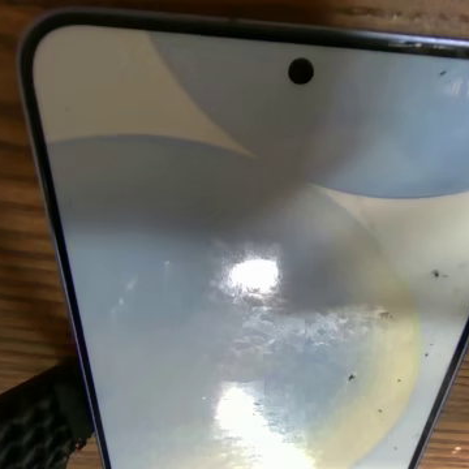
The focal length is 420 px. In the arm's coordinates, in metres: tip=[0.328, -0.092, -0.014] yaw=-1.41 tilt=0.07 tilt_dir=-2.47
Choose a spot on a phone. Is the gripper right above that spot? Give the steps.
Phone: pixel (288, 167)
Where the gripper would land: (281, 384)
Offset right in the picture ≈ 0.001 m
Offset up in the picture ≈ 0.054 m
Picture right, in the arm's axes = (cos(yaw), sin(yaw)) = (cos(-1.41), sin(-1.41)) = (0.160, -0.987)
Picture up, in the arm's axes = (-sin(yaw), cos(yaw)) = (0.987, 0.160)
Move = offset right × picture right + offset up × picture up = 0.001 × (0.160, -0.987) + 0.054 × (0.987, 0.160) = (0.053, 0.008) m
New position = tip + move = (0.328, -0.092) + (0.053, 0.008) = (0.381, -0.084) m
Length of the move = √(0.053² + 0.008²) = 0.054 m
Lined up (within 0.02 m)? 0.054 ≥ 0.02, so no
